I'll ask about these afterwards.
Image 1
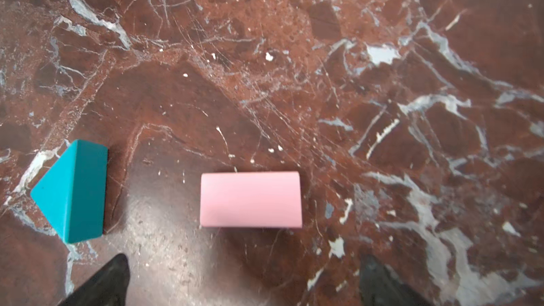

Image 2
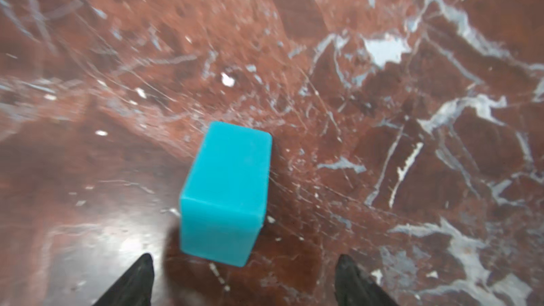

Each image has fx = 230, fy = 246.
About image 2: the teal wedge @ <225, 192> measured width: 1.2 inches
